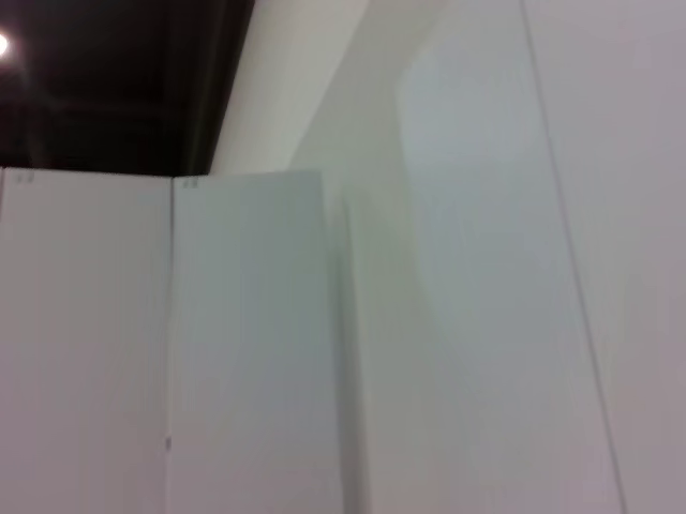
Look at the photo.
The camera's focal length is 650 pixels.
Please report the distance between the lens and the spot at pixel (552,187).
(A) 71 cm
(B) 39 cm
A
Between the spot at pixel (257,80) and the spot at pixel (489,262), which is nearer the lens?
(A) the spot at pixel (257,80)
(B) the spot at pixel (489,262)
B
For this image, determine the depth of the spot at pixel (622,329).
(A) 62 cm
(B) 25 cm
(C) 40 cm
A
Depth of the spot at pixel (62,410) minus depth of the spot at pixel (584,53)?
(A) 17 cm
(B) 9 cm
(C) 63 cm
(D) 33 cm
C
